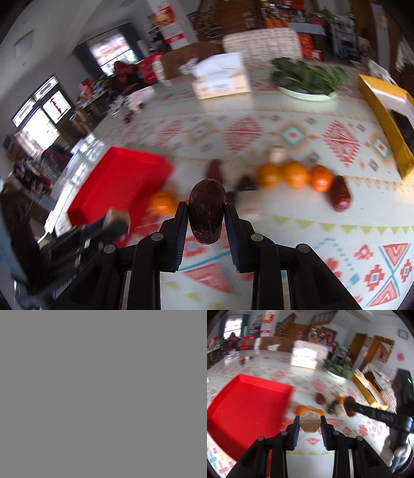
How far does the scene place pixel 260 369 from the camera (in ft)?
1.041

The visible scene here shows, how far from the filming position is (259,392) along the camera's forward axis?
21.5 cm

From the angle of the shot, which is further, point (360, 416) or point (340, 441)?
point (360, 416)

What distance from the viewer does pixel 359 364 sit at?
94.65 inches

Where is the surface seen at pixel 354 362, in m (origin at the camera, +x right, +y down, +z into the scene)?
(1.858, -1.446, 2.707)

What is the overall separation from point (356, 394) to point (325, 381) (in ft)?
0.640

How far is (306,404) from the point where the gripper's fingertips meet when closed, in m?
0.113

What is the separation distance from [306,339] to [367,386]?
8.442 feet

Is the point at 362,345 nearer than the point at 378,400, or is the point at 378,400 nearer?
the point at 378,400

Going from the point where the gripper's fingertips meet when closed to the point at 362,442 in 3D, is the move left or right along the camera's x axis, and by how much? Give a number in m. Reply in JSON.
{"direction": "right", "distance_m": 0.052}

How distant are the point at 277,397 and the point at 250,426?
117 millimetres

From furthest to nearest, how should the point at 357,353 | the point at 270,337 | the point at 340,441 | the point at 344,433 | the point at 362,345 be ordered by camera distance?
the point at 357,353 > the point at 362,345 > the point at 270,337 > the point at 344,433 > the point at 340,441

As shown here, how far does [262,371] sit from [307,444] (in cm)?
34.5

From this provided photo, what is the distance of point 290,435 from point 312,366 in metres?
0.424

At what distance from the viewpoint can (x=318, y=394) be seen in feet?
0.848

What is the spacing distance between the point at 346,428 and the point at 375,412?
15.1 cm

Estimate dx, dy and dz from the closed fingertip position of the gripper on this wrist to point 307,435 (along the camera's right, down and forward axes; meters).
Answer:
(-0.006, 0.055, 0.043)

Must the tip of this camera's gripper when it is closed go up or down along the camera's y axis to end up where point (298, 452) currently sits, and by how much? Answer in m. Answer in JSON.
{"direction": "down", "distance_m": 0.082}

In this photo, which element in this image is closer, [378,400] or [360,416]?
[360,416]

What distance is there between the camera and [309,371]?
422mm

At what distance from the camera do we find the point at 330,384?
38.0 centimetres

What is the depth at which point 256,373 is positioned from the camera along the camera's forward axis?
0.931 feet

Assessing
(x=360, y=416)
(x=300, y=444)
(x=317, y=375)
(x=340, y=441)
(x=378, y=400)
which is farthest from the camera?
(x=378, y=400)

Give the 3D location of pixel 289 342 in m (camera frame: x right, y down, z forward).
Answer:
(-0.239, -0.633, 0.731)

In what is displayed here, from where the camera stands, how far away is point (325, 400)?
253 mm

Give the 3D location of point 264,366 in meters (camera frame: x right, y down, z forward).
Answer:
(-0.239, -0.157, 0.341)

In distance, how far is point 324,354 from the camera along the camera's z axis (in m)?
0.877
